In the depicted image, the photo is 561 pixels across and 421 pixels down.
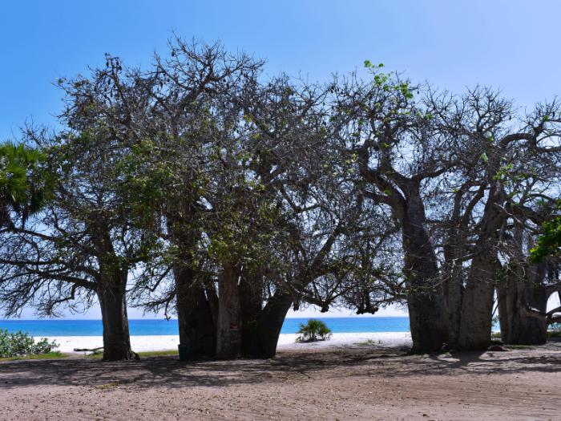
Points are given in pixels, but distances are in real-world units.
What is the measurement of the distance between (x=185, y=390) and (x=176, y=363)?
216 inches

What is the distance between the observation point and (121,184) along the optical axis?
11.3 meters

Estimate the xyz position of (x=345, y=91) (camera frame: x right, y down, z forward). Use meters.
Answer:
(1.55, -2.84, 14.85)

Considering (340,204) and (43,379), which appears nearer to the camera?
(43,379)

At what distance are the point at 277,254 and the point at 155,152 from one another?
10.4ft

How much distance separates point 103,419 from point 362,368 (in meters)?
7.54

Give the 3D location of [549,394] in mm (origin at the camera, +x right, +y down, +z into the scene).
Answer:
(3844, 2635, 8922)

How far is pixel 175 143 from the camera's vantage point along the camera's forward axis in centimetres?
1187

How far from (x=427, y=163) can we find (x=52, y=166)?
9039 mm

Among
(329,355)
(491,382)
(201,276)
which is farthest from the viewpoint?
(329,355)

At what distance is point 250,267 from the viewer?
12445mm

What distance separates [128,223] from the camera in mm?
11977

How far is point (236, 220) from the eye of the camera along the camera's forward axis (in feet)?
39.0

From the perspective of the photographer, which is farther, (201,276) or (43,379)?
(201,276)

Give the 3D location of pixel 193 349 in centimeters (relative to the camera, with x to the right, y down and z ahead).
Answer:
(-231, 369, 1659)

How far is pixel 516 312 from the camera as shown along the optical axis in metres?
21.5

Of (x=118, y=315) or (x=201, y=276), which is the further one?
(x=118, y=315)

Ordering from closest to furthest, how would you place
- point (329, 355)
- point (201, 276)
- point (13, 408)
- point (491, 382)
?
point (13, 408)
point (491, 382)
point (201, 276)
point (329, 355)

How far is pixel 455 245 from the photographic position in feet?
48.0

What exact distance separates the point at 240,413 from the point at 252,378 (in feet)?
12.9

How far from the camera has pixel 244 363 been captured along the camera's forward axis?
48.0 ft

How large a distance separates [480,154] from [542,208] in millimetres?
2249

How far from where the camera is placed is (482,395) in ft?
29.6
